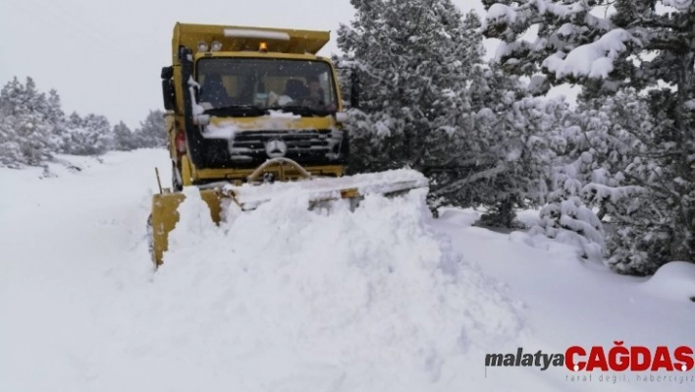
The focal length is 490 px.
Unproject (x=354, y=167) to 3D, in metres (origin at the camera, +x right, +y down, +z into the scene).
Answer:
(0.16, -0.62, 10.74)

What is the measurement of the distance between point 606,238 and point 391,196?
4530 mm

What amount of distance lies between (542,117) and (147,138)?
77602 millimetres

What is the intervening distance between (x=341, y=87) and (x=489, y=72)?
12.9 ft

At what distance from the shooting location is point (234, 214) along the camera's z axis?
15.8 feet

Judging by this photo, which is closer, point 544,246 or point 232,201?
point 232,201

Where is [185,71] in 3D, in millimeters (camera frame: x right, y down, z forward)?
(-2041, -1566, 6156)

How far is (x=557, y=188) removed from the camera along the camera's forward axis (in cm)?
929

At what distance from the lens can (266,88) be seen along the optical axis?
21.7 ft

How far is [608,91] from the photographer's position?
4992 mm

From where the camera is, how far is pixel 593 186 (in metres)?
7.04

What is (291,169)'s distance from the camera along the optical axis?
6297 millimetres

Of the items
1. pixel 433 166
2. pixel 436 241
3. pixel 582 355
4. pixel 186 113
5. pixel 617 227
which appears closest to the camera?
pixel 582 355

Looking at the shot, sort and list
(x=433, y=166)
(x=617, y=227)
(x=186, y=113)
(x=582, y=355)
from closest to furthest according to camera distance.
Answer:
(x=582, y=355), (x=186, y=113), (x=617, y=227), (x=433, y=166)

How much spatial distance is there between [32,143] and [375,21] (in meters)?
27.9

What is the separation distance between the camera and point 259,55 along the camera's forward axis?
670 centimetres

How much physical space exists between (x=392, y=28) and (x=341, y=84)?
278cm

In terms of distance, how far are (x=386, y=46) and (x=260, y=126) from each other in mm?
4762

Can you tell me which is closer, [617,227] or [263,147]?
[263,147]

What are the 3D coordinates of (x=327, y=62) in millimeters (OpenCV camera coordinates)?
(-289, -1920, 7047)

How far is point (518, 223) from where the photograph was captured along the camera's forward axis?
41.9ft

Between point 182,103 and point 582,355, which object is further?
point 182,103

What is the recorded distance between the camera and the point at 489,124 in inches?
398
